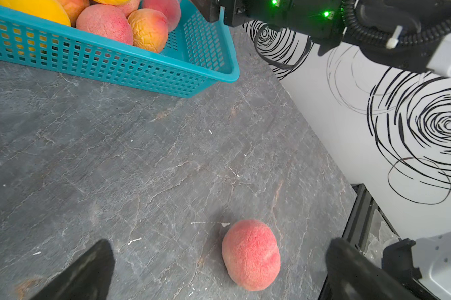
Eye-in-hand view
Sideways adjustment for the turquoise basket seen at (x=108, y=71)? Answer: Left by 0.152 m.
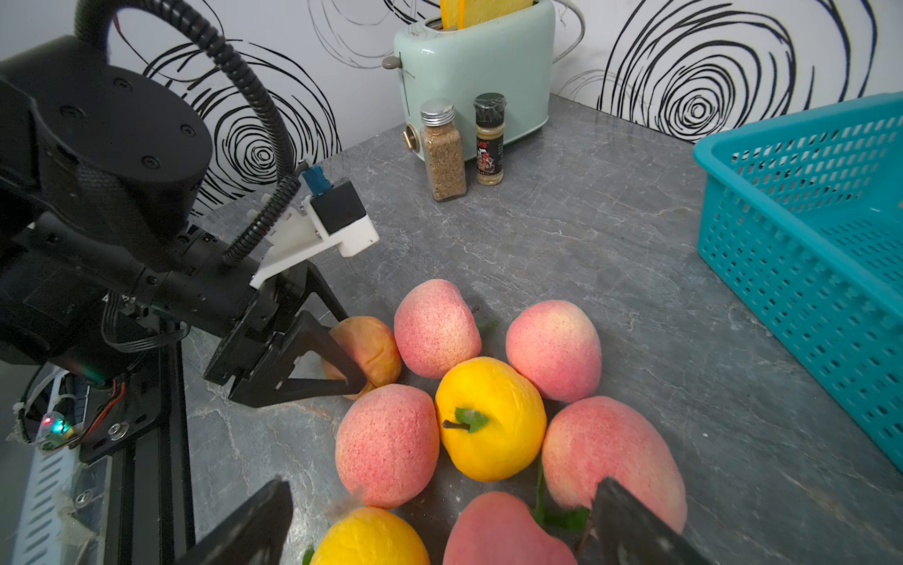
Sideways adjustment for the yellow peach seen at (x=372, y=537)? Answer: Left by 0.038 m.
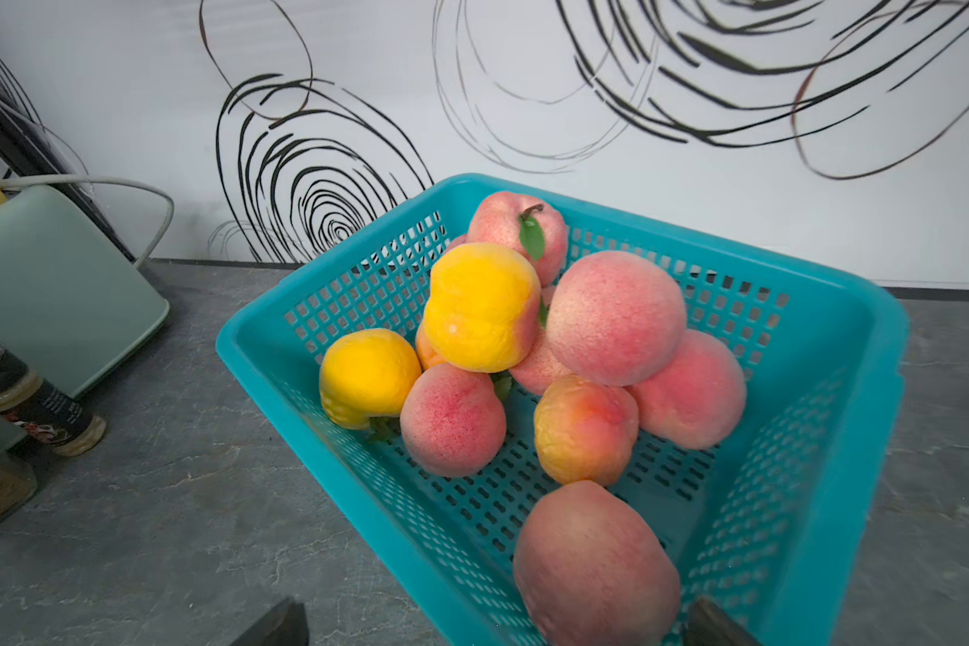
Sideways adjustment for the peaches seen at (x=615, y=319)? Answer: Right by 0.058 m.
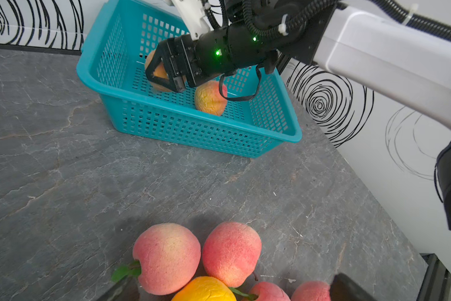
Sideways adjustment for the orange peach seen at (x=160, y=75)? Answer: Left by 0.124 m.
